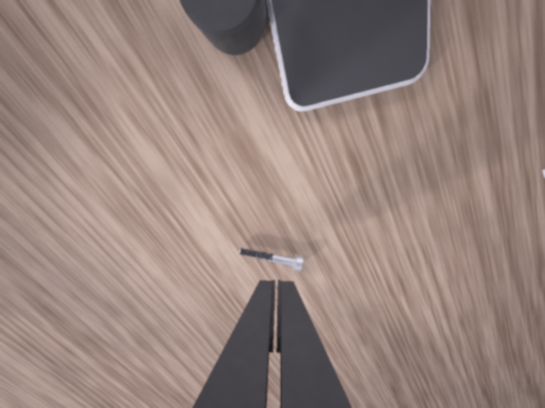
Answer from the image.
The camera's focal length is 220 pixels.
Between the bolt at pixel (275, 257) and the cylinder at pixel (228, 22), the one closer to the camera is the cylinder.
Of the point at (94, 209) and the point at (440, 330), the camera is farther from the point at (440, 330).
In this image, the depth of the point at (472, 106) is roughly 12 cm.
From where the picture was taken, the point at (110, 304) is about 17 cm away.
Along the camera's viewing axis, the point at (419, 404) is 22 cm out.
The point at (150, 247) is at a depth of 15 cm.
